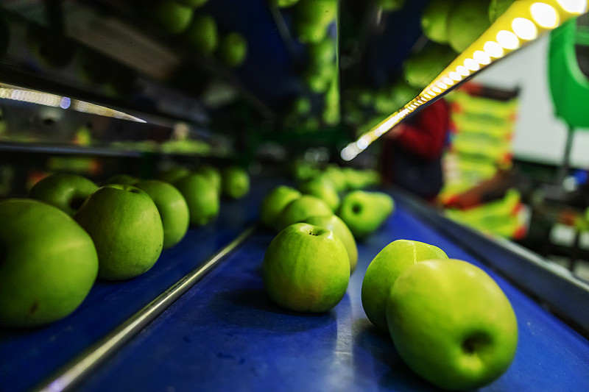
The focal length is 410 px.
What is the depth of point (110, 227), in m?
0.31
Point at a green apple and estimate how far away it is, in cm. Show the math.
Position in the image: (451, 324)
Endpoints: (403, 271), (500, 374)
Span in the image = √((500 - 403)² + (374 - 271)²) = 141 px
Real span ≈ 7.6 cm
Depth = focal length · real span / span in the image = 410 · 7.6 / 141 = 22.1 cm
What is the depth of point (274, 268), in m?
0.30
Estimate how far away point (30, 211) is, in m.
0.25
